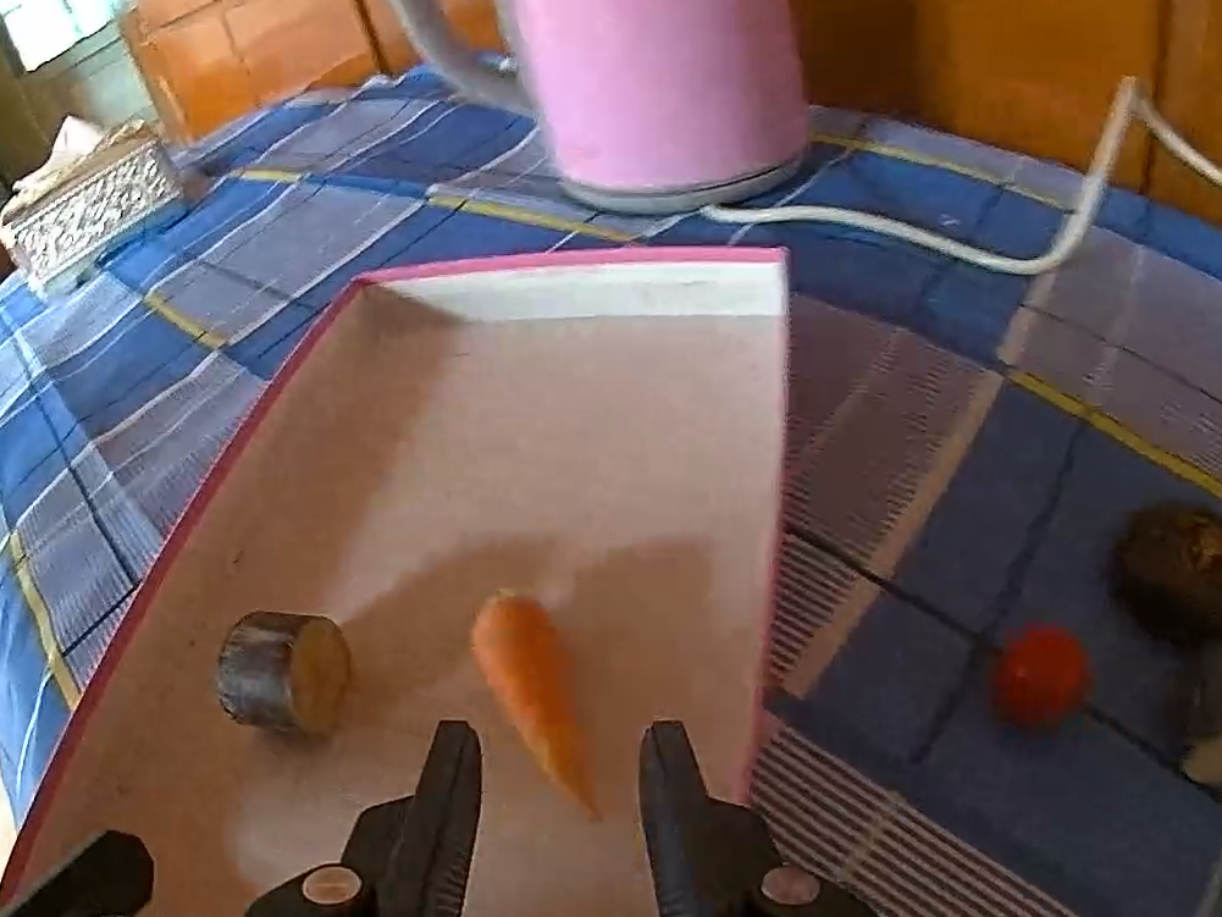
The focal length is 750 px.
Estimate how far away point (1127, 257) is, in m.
0.262
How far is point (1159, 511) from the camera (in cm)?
16.8
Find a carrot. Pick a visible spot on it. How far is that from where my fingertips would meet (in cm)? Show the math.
Where the fingertips would meet: pixel (563, 749), depth ≈ 12.9 cm
Carrot: pixel (517, 646), depth ≈ 18.4 cm
Forward = object depth - fingertip depth = 18.4 - 12.9 = 5.5 cm
Right of the fingertips ≈ -1.1 cm
Down from the fingertips ≈ -1.1 cm
Total distance = √(forward² + right² + down²) = √(5.5² + (-1.1)² + (-1.1)²) = 5.7 cm
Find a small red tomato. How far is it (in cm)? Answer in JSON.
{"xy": [1046, 668], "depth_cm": 15.0}
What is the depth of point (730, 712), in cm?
17.9
